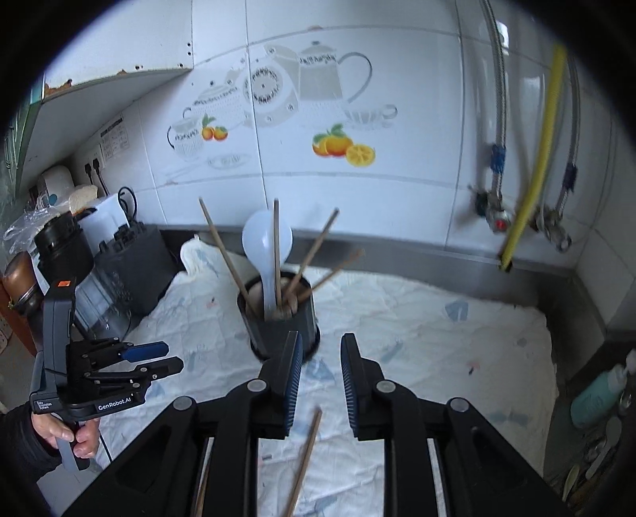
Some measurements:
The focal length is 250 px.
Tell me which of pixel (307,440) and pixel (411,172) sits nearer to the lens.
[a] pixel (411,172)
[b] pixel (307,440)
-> b
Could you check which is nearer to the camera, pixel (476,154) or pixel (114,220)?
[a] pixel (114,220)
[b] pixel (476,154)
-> b
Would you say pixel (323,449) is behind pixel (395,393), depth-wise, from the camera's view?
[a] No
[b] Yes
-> b
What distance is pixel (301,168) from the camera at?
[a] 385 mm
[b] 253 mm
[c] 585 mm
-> a
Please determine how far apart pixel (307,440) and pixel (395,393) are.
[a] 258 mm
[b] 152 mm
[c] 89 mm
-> a
